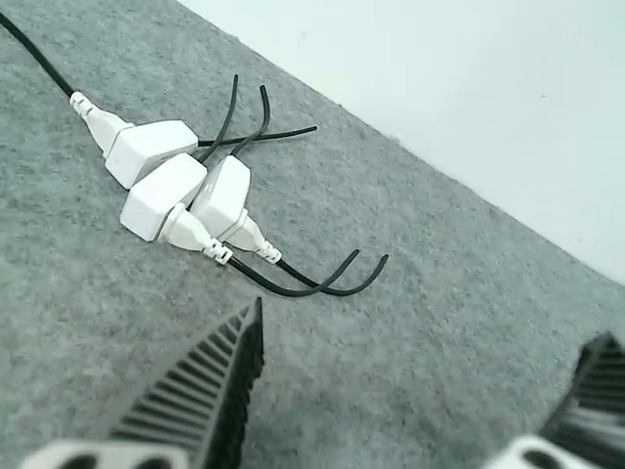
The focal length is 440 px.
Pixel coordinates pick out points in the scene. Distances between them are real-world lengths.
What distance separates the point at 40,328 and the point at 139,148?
0.086 meters

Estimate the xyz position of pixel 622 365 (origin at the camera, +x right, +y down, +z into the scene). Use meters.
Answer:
(0.065, 0.026, 0.089)

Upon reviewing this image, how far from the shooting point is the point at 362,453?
0.698 feet

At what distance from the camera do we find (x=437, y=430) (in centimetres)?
24.6

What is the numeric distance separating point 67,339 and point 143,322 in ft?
0.090

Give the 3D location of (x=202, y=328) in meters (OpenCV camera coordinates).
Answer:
(-0.044, 0.041, 0.192)

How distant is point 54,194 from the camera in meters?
0.185

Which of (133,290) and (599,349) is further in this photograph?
(133,290)

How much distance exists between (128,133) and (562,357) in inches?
13.92

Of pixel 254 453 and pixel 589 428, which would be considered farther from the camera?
pixel 254 453

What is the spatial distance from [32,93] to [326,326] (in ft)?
0.590

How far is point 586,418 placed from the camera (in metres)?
0.082

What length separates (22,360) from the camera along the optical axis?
15.2cm

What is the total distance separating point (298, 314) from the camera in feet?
0.735

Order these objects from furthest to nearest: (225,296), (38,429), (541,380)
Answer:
(541,380) → (225,296) → (38,429)

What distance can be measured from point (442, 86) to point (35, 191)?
347 mm

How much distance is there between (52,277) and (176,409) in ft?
0.374

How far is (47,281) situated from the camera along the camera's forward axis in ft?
0.550

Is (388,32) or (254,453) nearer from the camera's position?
(254,453)

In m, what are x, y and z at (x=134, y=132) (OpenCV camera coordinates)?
(-0.077, -0.047, 0.203)

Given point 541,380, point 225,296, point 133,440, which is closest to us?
point 133,440

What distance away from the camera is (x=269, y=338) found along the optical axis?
208 millimetres

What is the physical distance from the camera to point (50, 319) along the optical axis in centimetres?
16.2
